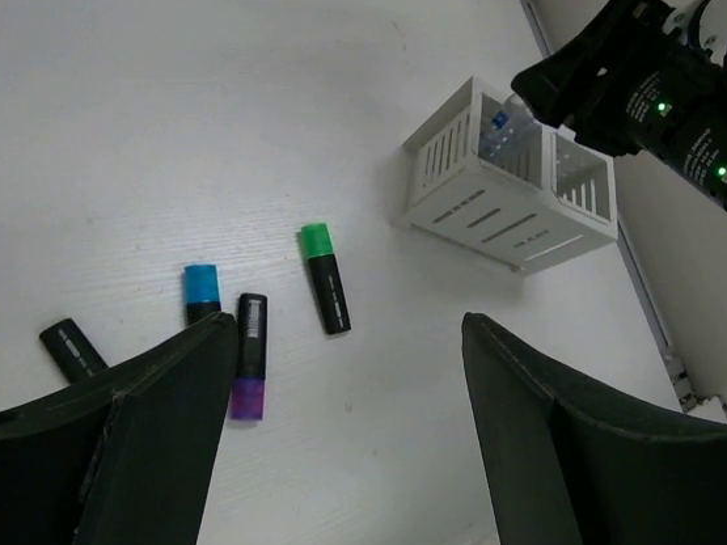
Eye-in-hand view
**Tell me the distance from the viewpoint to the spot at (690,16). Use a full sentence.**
The distance from the camera to the spot at (690,16) is 31.2 cm.

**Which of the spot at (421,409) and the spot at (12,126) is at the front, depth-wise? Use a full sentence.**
Weighing the spot at (421,409) against the spot at (12,126) for camera distance, the nearer is the spot at (12,126).

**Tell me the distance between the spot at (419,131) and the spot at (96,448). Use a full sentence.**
The spot at (419,131) and the spot at (96,448) are 52.0 cm apart.

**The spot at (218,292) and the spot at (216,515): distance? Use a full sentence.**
The Euclidean distance from the spot at (218,292) to the spot at (216,515) measures 17.0 cm.

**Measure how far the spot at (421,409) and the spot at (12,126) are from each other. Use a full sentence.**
The actual distance between the spot at (421,409) and the spot at (12,126) is close to 42.2 cm.

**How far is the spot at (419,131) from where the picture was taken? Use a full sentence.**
From the viewpoint of this photo, the spot at (419,131) is 55.1 cm away.

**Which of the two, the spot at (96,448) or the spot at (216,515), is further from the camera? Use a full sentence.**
Of the spot at (96,448) and the spot at (216,515), the one farther from the camera is the spot at (216,515).

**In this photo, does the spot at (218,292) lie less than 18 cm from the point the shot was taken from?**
no

